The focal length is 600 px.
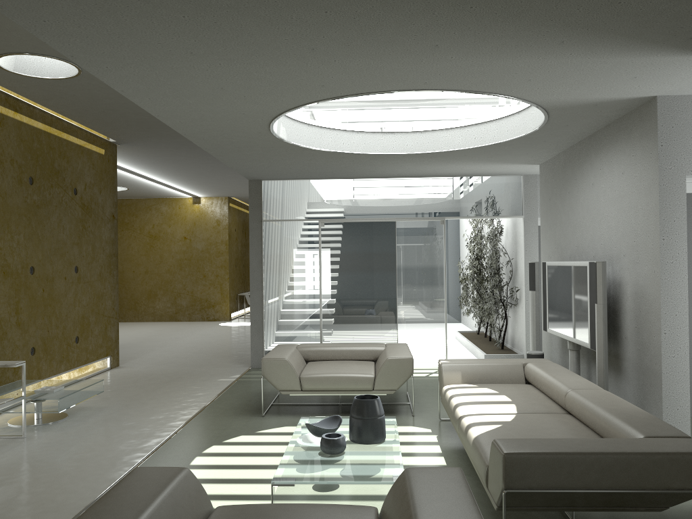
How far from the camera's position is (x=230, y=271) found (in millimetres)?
16047

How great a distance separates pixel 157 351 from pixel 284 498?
718 centimetres

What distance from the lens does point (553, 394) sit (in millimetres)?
4433

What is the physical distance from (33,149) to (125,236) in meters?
9.55

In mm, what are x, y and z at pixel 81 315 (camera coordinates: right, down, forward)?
(-3439, 725, 7791)

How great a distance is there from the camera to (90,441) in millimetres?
5079

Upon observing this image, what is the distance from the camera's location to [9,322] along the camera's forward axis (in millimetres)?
6237

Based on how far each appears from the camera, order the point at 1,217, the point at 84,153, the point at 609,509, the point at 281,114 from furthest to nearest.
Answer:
1. the point at 84,153
2. the point at 1,217
3. the point at 281,114
4. the point at 609,509

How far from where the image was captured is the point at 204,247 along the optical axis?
52.0 ft

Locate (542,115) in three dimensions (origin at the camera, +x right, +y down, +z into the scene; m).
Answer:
(1.73, -1.26, 5.25)

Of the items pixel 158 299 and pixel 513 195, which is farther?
pixel 158 299

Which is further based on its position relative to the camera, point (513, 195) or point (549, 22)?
point (513, 195)

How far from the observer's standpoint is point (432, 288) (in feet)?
27.7

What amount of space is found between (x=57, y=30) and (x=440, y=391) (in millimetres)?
4067

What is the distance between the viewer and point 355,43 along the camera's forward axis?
3331mm

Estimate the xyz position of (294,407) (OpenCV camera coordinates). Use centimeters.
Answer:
(-53, 153, 617)

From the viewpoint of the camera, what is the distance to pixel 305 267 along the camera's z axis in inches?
338

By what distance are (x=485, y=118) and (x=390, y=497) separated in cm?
460

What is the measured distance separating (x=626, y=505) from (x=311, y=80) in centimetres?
307

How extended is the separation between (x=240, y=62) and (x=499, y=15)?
5.05 feet

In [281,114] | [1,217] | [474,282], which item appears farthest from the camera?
[474,282]

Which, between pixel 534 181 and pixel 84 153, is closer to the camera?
pixel 84 153

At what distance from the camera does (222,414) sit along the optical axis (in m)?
5.94
